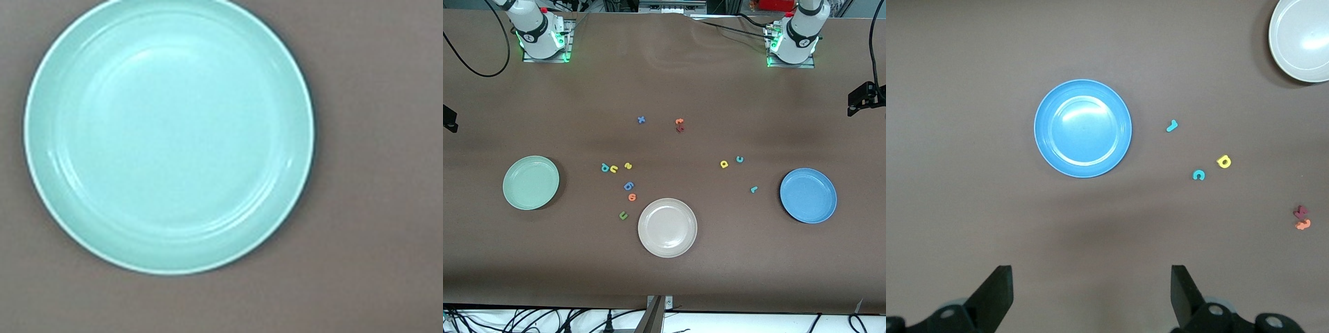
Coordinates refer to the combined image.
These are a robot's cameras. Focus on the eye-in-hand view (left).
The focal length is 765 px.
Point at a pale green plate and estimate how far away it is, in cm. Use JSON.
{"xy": [168, 129], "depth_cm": 54.5}
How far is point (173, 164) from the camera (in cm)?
54.8
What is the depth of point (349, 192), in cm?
56.0
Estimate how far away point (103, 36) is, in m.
0.533
